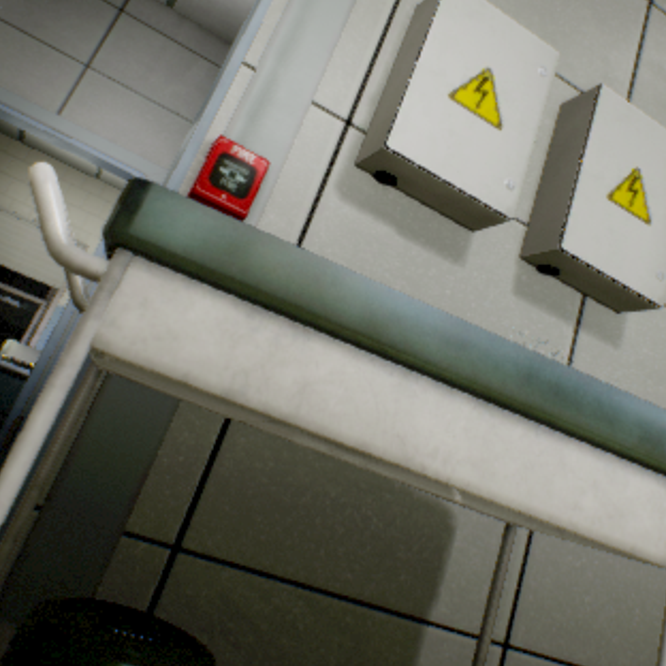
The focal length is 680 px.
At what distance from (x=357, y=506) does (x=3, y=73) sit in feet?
13.0

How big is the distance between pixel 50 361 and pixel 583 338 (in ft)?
11.1

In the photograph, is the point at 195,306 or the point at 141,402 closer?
the point at 195,306

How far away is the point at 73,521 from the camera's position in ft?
4.34

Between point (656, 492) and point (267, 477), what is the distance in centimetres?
78

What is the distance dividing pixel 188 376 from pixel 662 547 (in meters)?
0.67

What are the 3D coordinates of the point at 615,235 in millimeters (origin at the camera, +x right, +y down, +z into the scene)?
(734, -255, 1705)

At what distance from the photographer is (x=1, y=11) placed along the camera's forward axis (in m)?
4.22

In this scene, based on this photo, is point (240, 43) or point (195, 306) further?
point (240, 43)

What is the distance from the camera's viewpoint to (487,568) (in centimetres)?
169

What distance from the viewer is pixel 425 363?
852mm

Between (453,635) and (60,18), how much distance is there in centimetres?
438

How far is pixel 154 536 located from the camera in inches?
54.9

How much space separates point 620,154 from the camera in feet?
5.68

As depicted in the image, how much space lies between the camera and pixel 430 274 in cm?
167

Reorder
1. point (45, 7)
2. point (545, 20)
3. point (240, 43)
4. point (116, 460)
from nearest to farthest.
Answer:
point (116, 460), point (240, 43), point (545, 20), point (45, 7)

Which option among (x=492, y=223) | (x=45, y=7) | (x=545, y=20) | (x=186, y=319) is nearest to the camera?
(x=186, y=319)

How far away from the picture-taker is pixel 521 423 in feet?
3.01

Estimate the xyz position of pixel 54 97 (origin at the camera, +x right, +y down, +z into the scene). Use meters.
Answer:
(-1.79, -1.54, 4.33)

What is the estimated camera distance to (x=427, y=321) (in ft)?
2.81

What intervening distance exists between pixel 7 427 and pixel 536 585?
3410mm

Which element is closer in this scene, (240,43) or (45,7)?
(240,43)

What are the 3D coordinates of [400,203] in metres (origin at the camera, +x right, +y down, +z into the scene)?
(0.17, -0.32, 1.64)
